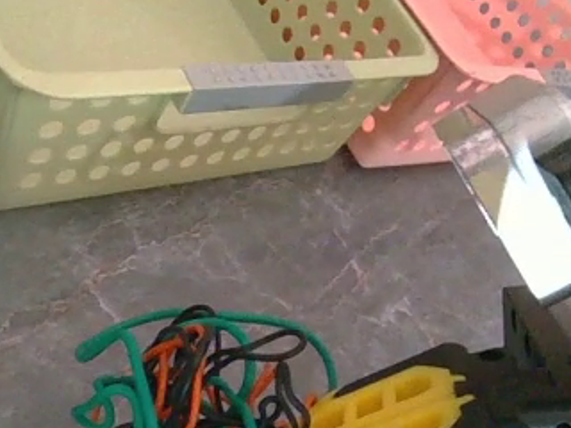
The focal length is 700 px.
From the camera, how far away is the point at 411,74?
32.2 centimetres

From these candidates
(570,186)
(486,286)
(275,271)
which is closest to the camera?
(570,186)

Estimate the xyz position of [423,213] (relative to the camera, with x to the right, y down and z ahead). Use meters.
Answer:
(0.077, 0.001, 0.411)

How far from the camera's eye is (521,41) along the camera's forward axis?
1.746 feet

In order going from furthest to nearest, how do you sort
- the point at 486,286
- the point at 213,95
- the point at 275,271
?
the point at 486,286 → the point at 275,271 → the point at 213,95

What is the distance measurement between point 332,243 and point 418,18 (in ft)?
0.37

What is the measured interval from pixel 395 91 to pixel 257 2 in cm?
12.1

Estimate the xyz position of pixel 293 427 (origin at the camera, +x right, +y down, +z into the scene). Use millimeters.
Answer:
(2, 56, 183)

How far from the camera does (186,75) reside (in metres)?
0.25

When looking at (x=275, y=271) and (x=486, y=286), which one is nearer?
(x=275, y=271)

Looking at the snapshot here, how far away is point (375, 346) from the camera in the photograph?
33.3cm

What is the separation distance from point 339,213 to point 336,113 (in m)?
0.06

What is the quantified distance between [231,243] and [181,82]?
4.02 inches

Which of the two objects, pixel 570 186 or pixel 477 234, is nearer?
pixel 570 186

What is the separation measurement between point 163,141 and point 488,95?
0.518 feet

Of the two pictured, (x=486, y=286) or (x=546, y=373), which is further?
(x=486, y=286)

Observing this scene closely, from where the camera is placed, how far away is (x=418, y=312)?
1.186ft

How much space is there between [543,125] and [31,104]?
0.15m

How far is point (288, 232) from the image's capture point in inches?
13.74

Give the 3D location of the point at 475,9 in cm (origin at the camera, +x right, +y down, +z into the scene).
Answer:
(13.8, -14.9, 55.8)

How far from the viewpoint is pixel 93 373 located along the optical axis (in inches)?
10.00

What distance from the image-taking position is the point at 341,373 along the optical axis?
0.31 meters

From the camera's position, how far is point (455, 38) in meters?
0.55
